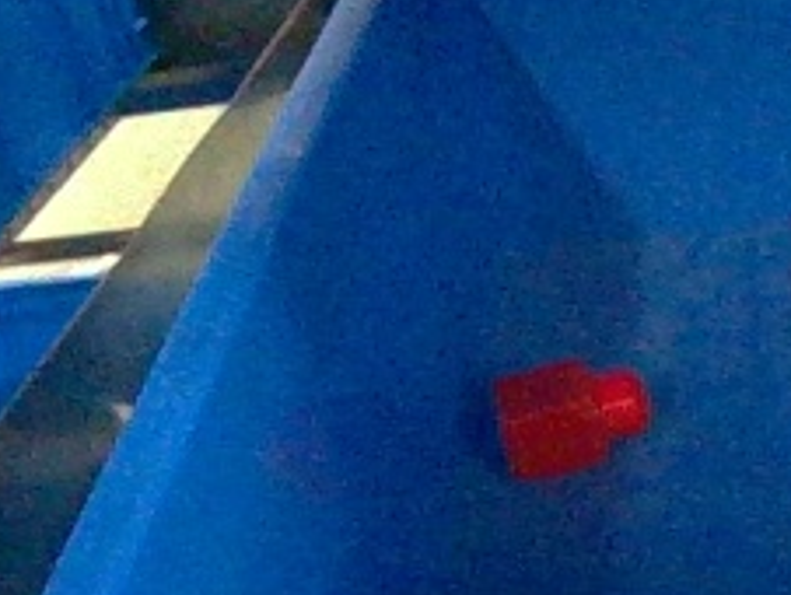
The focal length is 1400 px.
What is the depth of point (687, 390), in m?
0.592
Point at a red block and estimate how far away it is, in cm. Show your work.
Position in the image: (572, 421)
Edges: (498, 435), (648, 397)
Span in the image = sqrt((648 - 498)^2 + (435 - 397)^2) = 155 px
Real span: about 6.1 cm
Distance = focal length * real span / span in the image = 1400 * 6.1 / 155 = 55.1 cm
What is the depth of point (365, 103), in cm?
48.8
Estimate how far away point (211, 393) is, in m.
0.330
